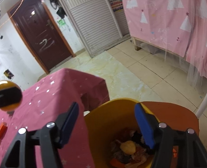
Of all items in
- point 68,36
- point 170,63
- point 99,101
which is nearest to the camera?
point 99,101

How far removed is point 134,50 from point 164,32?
77.7 cm

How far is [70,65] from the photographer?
7.262 ft

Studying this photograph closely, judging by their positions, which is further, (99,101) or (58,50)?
(58,50)

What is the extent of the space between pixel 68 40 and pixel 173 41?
216.5cm

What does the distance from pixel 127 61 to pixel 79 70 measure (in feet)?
2.838

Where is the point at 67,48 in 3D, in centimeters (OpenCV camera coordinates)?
(-86.9, -85.0, 232.8)

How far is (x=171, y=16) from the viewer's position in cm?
66.8

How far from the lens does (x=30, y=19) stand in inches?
63.44

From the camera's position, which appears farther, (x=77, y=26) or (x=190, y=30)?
(x=77, y=26)

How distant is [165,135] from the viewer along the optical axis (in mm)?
61

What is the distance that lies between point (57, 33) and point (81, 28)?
0.836 m

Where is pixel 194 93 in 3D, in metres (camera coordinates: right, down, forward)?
(0.880, 0.104, 0.726)

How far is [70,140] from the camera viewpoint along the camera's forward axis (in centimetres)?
16.9

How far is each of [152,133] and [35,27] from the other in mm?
2685

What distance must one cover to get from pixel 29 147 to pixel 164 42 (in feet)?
3.996

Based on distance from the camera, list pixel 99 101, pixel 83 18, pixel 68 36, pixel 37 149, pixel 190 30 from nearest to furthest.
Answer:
1. pixel 37 149
2. pixel 99 101
3. pixel 190 30
4. pixel 83 18
5. pixel 68 36

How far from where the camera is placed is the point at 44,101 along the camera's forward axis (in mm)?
222

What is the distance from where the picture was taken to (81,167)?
0.142 meters

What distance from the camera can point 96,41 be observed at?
1.858 m

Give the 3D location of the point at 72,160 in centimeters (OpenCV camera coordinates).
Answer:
(-5.5, 13.4, 14.1)

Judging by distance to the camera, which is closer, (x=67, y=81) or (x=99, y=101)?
(x=67, y=81)

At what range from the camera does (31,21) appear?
164.9 cm
